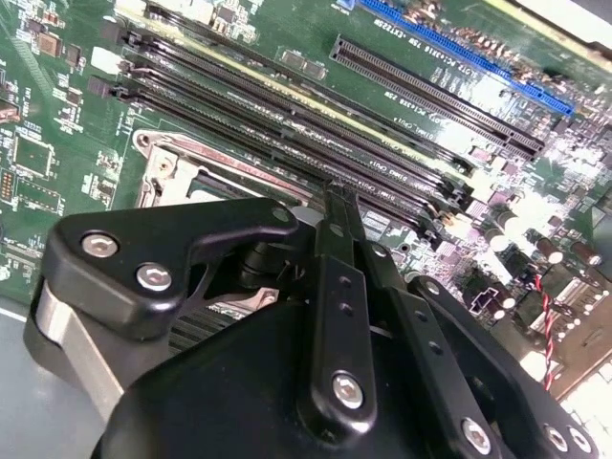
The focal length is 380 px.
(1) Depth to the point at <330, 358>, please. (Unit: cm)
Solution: 6.8cm
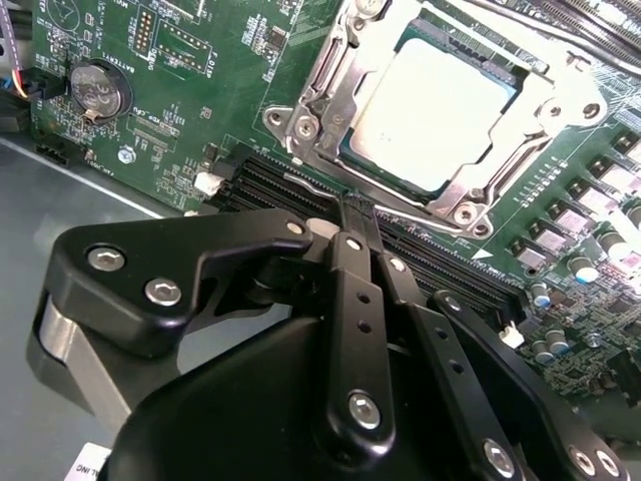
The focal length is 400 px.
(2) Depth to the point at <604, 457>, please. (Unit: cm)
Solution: 8.1cm
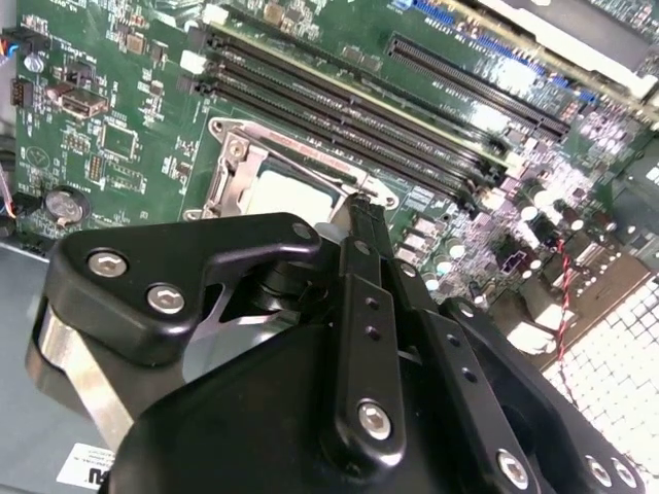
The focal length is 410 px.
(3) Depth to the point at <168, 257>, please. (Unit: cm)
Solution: 8.1cm
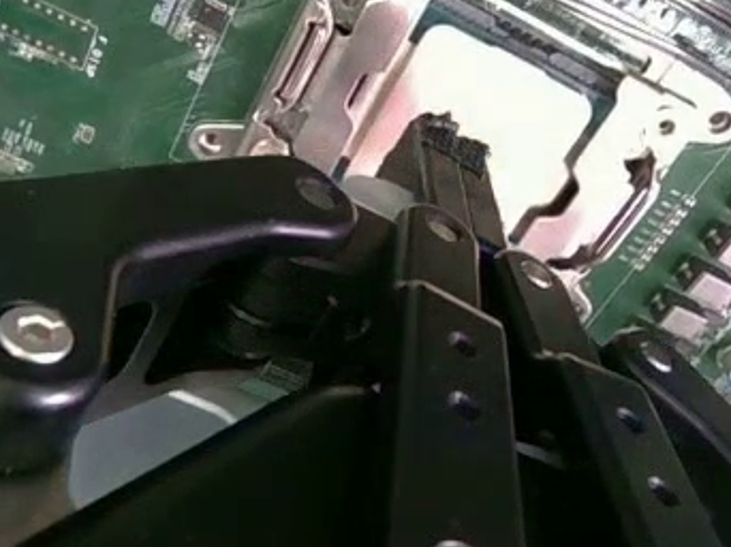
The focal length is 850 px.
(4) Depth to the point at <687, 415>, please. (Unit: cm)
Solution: 11.2cm
